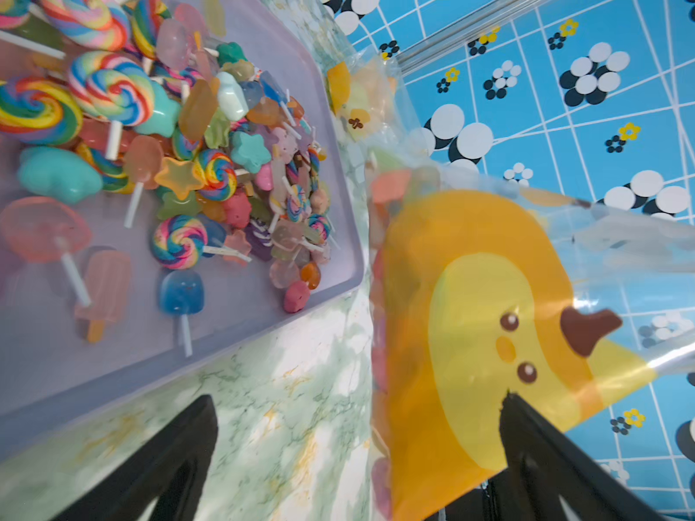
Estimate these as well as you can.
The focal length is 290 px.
Estimate how far from the lens the spot at (x=105, y=42) is. Report lengths in m. Leave out the unit. Answer: 0.121
Does the camera see the spot at (x=244, y=450) at a greater distance than the spot at (x=362, y=454)? (yes/no) Answer: No
distance from the spot at (x=132, y=361) to the spot at (x=244, y=450)? Report lengths in m. Leave out the unit. Answer: 0.083
How far does the camera sit from the spot at (x=132, y=361)? Report lengths in m. Leave out the unit. Answer: 0.135
From where this photo was taken, how far away is the spot at (x=174, y=58)? Report lengths in m. Leave out the unit. Answer: 0.141
Who is nearer to the camera, the spot at (x=170, y=366) or the spot at (x=7, y=211)? Answer: spot at (x=7, y=211)
Find the real distance, not the image one, between the spot at (x=170, y=366) and the spot at (x=105, y=42). Report lengths in m. Leave out the unit. Answer: 0.137
If you stretched a string from the spot at (x=362, y=454) straight to the spot at (x=174, y=58), how long would it be? Report lengths in m. Leave out the unit. Answer: 0.321
